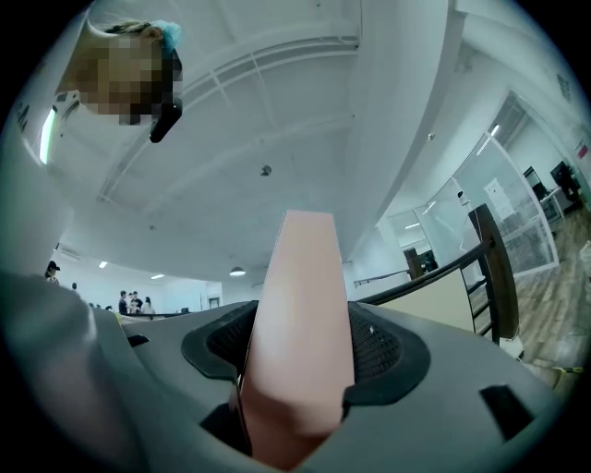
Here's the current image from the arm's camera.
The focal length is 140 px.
Q: Given pixel (309, 191) and pixel (248, 284), return the one farther from the camera. Tell me briefly.
A: Farther: pixel (248, 284)
Q: What's the depth to pixel (259, 266)? Tell me briefly.
A: I'd estimate 6.81m.
Q: What is the direct line distance between pixel (383, 260) and pixel (277, 191)? Tell me briefly.
A: I get 3.19m.
Q: Which would the camera see as farther away: pixel (348, 162) or pixel (277, 191)? Tell me briefly.
A: Looks like pixel (277, 191).
Q: the camera and pixel (312, 172) more than 7m apart? Write 1 for yes and 0 for no.
A: 0
